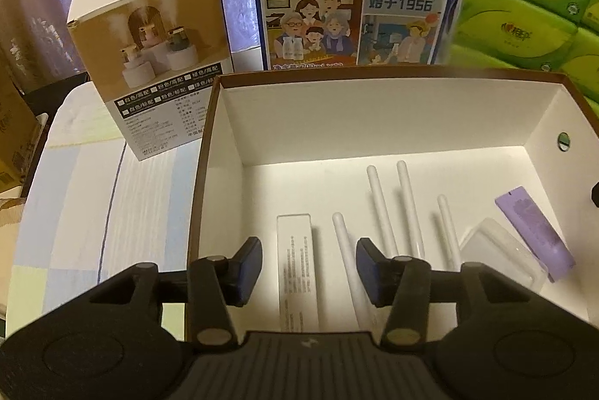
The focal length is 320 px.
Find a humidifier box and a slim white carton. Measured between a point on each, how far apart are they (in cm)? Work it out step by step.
Humidifier box: at (153, 50), depth ≈ 24.4 cm
Slim white carton: at (296, 272), depth ≈ 22.5 cm
Offset across the image ≈ 21.7 cm
Depth offset = 24.4 − 22.5 = 1.9 cm
Straight-line distance = √(offset across the image² + depth offset²) = √(21.7² + 1.9²) = 21.8 cm
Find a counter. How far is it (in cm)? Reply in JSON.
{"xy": [74, 194], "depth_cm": 30.4}
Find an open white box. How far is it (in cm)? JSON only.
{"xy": [386, 116], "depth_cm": 28.2}
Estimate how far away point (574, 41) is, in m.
0.239
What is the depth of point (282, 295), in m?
0.216
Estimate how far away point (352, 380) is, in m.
0.048
